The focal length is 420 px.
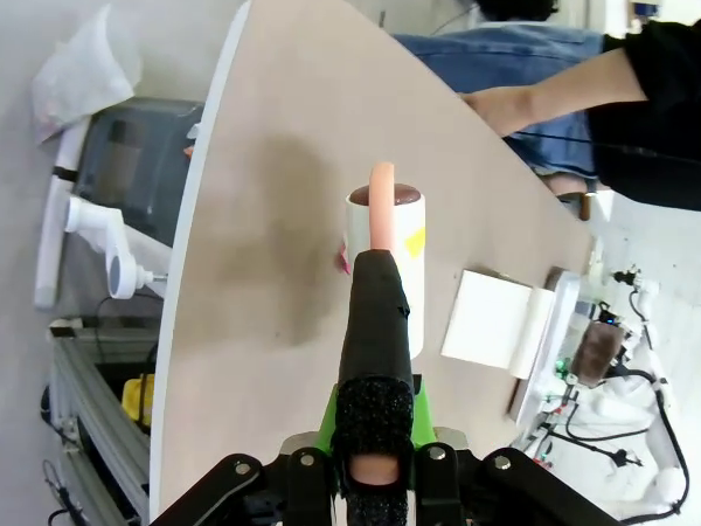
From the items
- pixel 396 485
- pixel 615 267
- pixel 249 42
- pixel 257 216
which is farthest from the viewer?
pixel 615 267

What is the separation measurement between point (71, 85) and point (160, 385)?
2.300 ft

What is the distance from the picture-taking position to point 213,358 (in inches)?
9.35

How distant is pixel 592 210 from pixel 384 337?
162.60 inches

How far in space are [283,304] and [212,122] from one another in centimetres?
12.4

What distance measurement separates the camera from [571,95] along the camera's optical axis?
554 mm

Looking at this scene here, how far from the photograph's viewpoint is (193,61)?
938mm

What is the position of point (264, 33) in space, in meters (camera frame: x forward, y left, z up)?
(0.211, 0.048, 0.129)

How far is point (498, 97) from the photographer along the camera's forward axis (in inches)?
22.99

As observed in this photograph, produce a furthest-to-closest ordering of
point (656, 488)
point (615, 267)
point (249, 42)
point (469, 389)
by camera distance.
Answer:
point (615, 267) → point (656, 488) → point (469, 389) → point (249, 42)

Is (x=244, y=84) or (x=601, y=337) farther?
(x=601, y=337)

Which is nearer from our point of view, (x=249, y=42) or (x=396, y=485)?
(x=396, y=485)

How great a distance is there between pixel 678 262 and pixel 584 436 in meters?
1.996

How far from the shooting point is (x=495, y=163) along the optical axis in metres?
0.479

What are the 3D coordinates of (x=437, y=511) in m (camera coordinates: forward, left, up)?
(0.080, -0.019, -0.054)

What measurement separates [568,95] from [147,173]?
0.702 m

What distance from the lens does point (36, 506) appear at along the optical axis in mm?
820

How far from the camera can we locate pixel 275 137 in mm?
236

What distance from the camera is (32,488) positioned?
0.810m

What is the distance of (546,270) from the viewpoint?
78.4 centimetres

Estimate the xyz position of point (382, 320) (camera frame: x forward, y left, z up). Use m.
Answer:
(0.130, -0.010, -0.018)

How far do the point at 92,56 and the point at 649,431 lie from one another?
162.5 centimetres
